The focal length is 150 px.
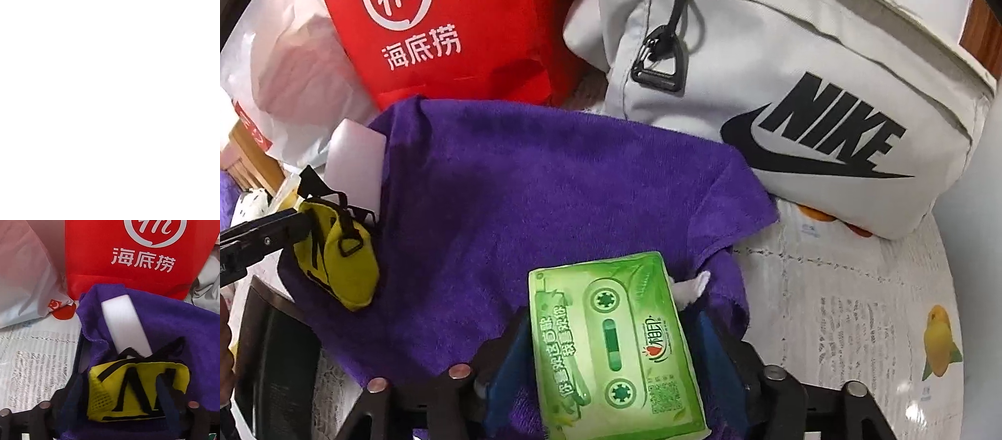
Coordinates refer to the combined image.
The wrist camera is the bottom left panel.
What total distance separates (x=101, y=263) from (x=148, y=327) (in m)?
0.123

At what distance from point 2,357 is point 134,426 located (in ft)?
0.638

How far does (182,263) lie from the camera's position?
197 mm

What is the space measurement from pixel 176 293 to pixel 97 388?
8.73 inches

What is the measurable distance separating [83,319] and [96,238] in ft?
0.354

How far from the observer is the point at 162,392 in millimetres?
90

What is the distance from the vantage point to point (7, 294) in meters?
0.142

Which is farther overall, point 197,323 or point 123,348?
point 197,323

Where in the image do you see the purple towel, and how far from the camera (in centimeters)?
(193, 344), 22.7 centimeters

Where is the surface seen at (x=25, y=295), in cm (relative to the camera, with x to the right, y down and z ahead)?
(-11.2, -4.6, 16.8)

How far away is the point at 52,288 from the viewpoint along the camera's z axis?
0.707 feet

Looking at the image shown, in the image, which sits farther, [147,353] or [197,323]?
[197,323]

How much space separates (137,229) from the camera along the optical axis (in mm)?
155

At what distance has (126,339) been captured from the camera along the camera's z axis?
149 mm

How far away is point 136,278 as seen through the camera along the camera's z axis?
220 millimetres

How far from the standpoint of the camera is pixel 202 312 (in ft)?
0.789

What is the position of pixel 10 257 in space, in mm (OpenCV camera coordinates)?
(-110, -81, 120)

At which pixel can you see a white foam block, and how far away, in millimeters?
(124, 325), 154 millimeters

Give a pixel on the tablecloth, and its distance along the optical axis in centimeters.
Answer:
[14, 363], 16.6 centimeters

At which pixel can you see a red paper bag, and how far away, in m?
(140, 232), 0.157 m

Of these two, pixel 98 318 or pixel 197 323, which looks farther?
pixel 197 323

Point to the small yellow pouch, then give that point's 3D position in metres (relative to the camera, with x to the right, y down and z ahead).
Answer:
(138, 387), at (0.026, 0.055, 0.131)
